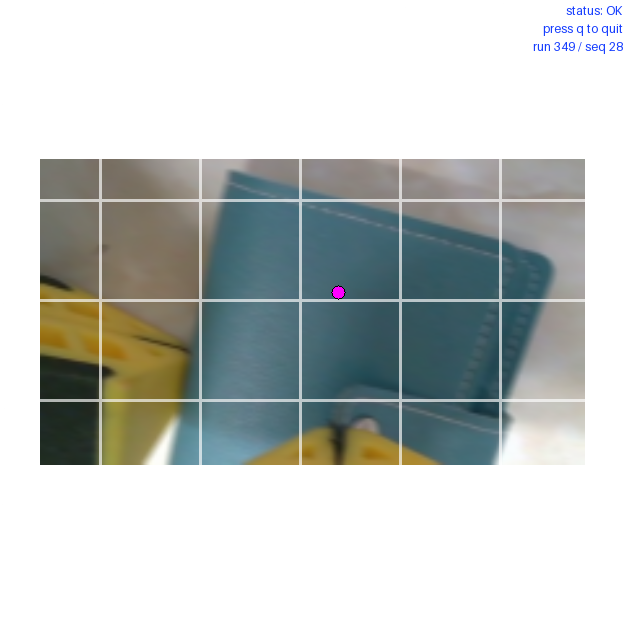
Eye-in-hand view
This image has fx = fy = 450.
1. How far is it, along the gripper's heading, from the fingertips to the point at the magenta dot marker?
2.4 cm
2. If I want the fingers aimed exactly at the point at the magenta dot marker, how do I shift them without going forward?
0.0 cm left, 2.6 cm up
